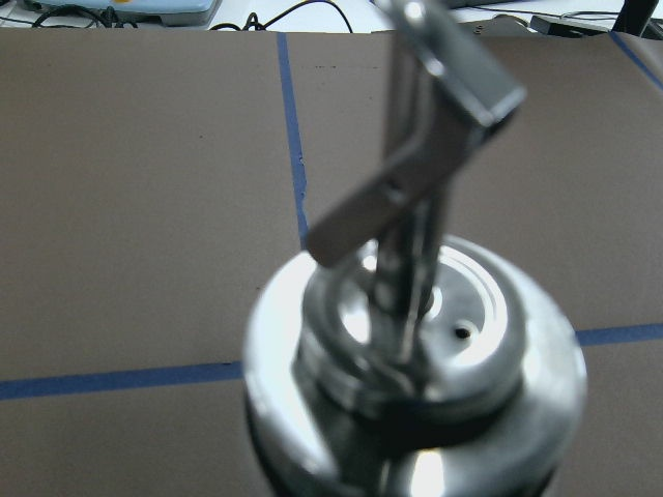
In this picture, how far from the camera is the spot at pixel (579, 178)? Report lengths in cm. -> About 38.8 cm.
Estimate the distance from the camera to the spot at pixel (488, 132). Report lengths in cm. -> About 10.9 cm.
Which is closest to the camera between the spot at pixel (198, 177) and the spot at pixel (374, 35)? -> The spot at pixel (198, 177).
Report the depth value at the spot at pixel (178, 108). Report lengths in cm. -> About 40.6 cm.
